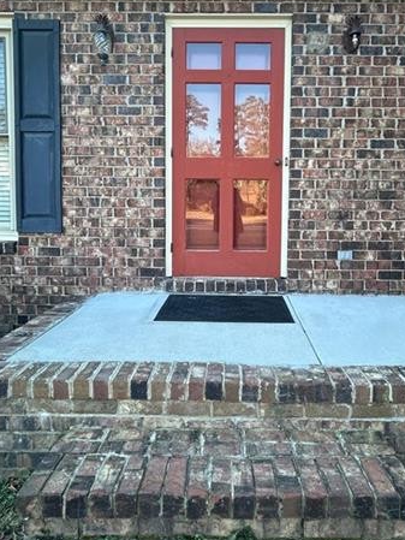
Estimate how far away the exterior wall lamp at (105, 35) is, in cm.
325.0
